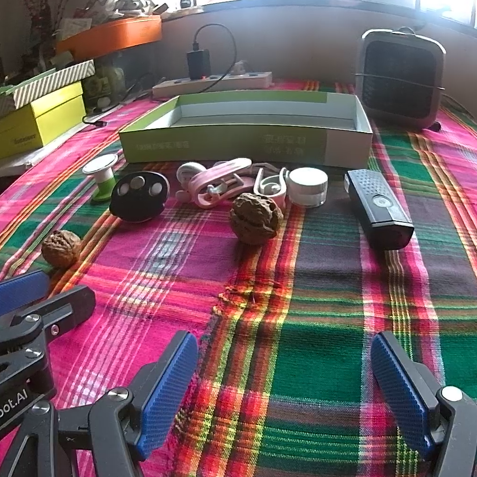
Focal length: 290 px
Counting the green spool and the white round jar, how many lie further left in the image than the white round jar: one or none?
One
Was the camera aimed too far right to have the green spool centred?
Yes
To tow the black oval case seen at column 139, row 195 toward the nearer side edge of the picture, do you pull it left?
Yes
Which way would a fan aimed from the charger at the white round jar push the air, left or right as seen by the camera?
Right
